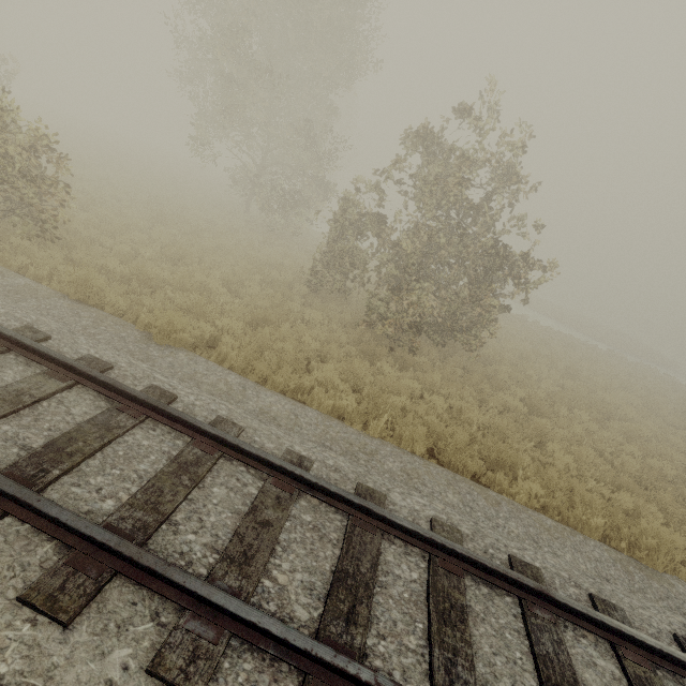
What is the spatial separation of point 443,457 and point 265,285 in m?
7.88

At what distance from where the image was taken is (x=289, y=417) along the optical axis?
5508 mm

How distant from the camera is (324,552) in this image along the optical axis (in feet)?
11.5

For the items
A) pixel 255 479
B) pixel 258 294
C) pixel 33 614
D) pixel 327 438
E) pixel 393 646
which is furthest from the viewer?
pixel 258 294

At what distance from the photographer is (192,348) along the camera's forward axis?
7.25 meters

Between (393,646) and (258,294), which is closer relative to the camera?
(393,646)

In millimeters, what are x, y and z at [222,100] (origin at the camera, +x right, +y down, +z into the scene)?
(-5889, -11856, 16750)

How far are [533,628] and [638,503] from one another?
17.9 feet

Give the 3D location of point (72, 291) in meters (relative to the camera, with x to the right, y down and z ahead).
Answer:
(-5.11, -0.98, 6.47)

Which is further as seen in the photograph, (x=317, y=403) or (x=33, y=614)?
(x=317, y=403)

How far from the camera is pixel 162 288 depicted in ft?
29.5

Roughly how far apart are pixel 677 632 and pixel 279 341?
784 centimetres

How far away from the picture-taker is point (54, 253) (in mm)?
7602

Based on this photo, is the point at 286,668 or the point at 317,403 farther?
the point at 317,403

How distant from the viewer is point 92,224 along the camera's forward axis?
10602mm

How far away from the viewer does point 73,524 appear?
2.73 meters

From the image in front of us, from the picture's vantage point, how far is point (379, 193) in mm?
11734

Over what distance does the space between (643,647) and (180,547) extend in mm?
4975

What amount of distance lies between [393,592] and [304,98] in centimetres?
2574

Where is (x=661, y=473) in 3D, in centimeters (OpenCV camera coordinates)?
(837, 342, 900)

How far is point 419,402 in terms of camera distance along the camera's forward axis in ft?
26.8

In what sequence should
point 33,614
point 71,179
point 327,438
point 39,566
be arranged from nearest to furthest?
point 33,614 < point 39,566 < point 327,438 < point 71,179

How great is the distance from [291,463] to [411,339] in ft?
22.6
